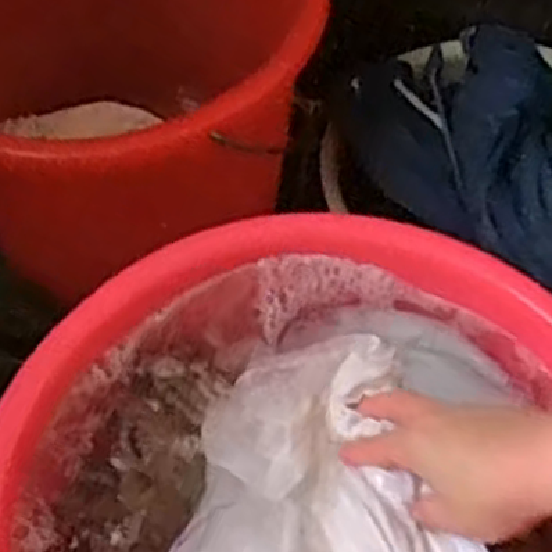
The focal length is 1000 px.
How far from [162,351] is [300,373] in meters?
0.09

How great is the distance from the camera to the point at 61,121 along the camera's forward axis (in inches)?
38.99

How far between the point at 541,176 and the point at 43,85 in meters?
0.52

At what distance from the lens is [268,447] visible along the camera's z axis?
57.2 centimetres

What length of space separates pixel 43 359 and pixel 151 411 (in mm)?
73

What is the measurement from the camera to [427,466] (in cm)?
49.9

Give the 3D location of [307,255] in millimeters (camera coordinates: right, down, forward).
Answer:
(19, -12, 626)

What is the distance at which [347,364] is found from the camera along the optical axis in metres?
0.60

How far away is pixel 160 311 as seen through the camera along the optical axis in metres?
0.61

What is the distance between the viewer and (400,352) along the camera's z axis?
0.62 metres

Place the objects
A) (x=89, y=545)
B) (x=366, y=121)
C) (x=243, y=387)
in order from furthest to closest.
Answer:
(x=366, y=121) > (x=243, y=387) > (x=89, y=545)

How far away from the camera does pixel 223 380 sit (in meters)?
0.60

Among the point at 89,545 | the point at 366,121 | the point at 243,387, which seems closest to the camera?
the point at 89,545

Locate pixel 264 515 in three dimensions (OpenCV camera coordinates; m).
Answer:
(-0.007, 0.133, 0.549)

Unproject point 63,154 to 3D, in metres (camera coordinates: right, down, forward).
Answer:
(-0.145, -0.082, 0.679)

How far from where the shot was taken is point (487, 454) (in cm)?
46.1

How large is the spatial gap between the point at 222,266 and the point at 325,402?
4.14 inches

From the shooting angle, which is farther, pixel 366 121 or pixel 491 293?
pixel 366 121

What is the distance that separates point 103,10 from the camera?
97.7 cm

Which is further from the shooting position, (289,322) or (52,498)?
(289,322)

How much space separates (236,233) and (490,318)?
0.16 meters

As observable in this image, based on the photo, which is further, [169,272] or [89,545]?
[169,272]

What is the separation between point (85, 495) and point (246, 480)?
90 mm
